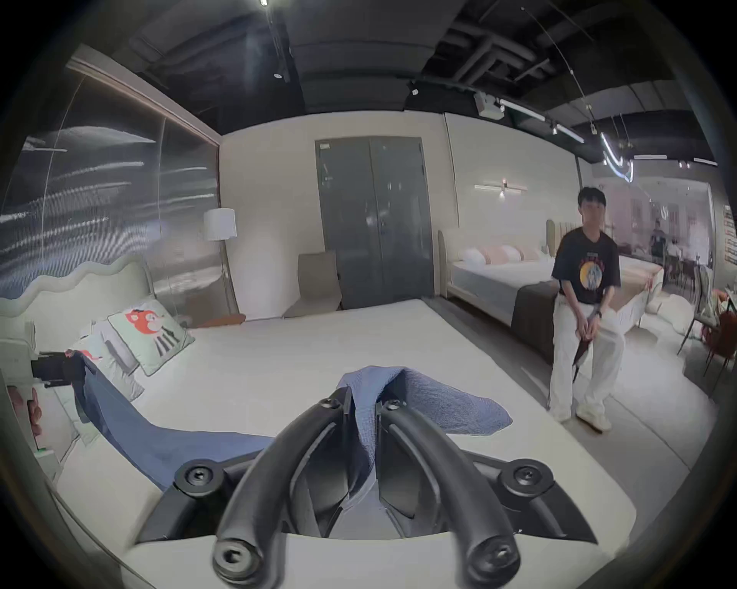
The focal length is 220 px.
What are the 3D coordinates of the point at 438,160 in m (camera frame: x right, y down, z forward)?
(0.971, -1.883, 2.575)

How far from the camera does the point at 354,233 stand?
2.716 metres

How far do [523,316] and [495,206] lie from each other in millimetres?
2192

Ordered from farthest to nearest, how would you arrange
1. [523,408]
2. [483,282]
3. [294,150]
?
[294,150], [483,282], [523,408]

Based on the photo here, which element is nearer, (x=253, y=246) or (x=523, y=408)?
(x=523, y=408)

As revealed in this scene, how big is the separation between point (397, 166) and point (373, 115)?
833 mm

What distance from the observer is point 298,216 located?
8.389ft

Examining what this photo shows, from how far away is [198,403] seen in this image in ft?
1.740

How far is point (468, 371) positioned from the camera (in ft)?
2.073

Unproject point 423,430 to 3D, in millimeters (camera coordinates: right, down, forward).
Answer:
(20, 50, 70)

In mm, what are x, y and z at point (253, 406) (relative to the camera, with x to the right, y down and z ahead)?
(-348, 336, 550)

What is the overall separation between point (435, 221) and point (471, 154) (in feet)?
4.120

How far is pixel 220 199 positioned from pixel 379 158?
7.233ft

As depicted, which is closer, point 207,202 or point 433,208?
point 207,202

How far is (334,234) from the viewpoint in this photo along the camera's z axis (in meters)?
2.684

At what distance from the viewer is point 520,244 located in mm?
2753

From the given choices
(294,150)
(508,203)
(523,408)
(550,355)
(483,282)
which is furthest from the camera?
(508,203)

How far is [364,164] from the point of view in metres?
2.494

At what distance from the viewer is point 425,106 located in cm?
230.9

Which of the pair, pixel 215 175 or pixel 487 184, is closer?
pixel 215 175

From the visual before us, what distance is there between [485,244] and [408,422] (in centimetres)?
315.9

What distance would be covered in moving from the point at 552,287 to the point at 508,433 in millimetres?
1486

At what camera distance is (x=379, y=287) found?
2947mm
